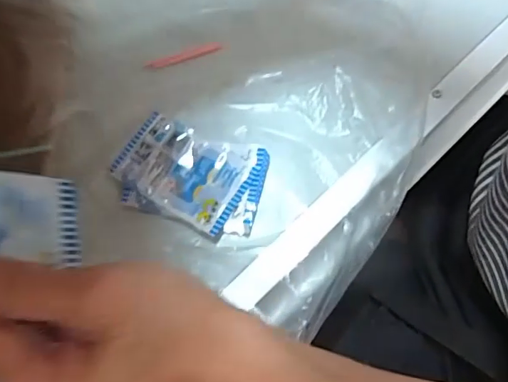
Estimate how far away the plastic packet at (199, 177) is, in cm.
37.3
